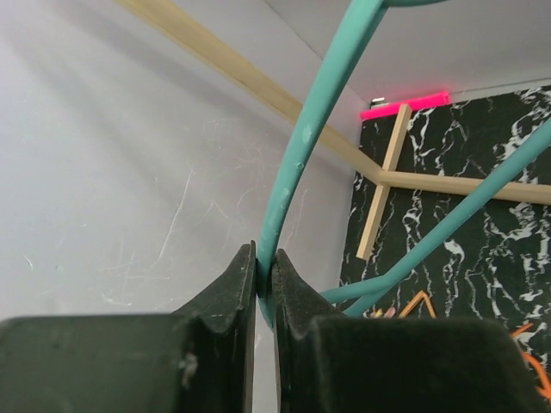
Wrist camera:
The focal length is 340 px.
Camera distance of the point at (434, 124)?
54.5 centimetres
Camera distance of the point at (32, 279)?
29.3 centimetres
Camera distance of the point at (37, 73)?
28.5 centimetres
Camera distance of the point at (489, 207)?
45.9 centimetres
Camera distance of the point at (516, 307)?
41.0 centimetres
Camera distance of the point at (415, 77)?
54.4 centimetres
